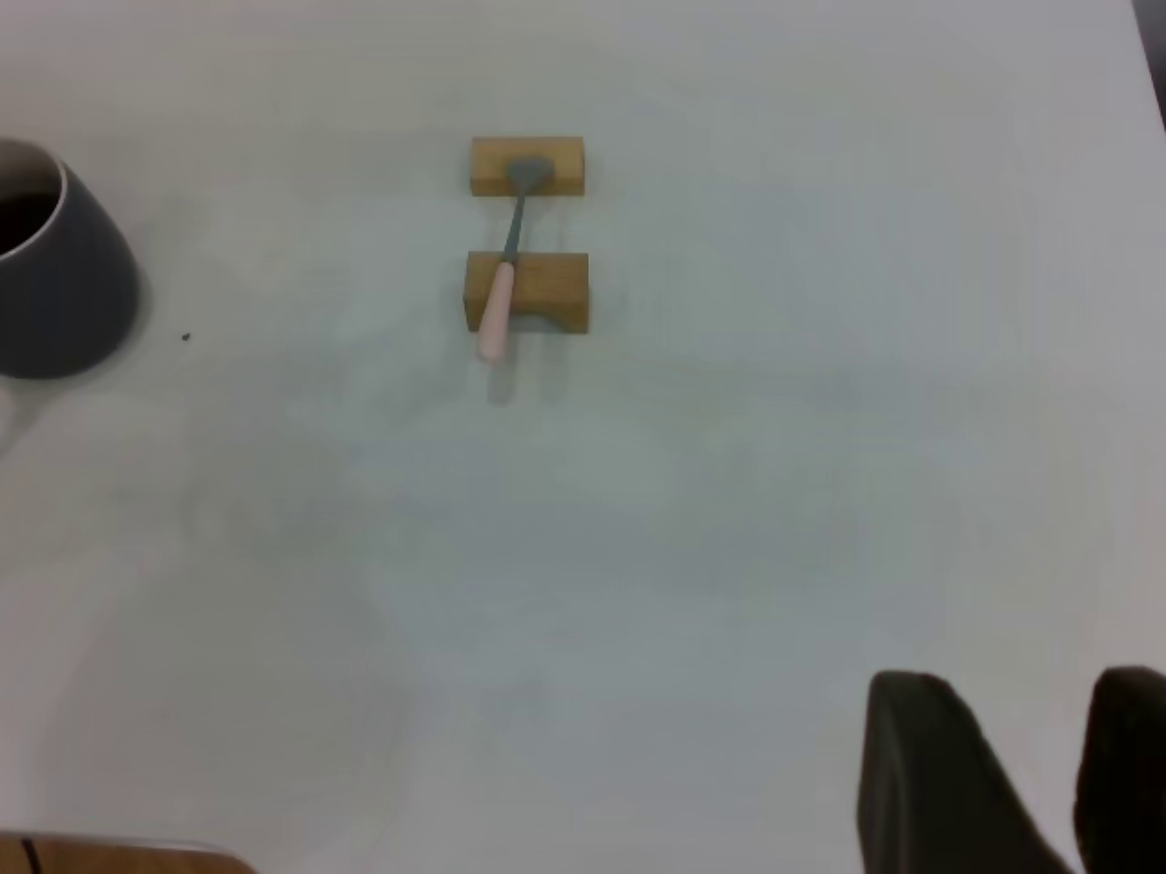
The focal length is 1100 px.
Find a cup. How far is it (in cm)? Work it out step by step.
Location: (55, 274)
Edges: (70, 168), (70, 376)
Size in pixels = 376 - 168 = 208 px
Actual size ~ 10.2 cm
Distance = focal length * actual size / size in pixels = 1100 * 10.2 / 208 = 53.9 cm
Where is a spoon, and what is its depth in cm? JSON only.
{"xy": [507, 274], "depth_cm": 54.2}
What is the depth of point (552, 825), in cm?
44.7
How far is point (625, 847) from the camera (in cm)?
44.3
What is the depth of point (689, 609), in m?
0.491
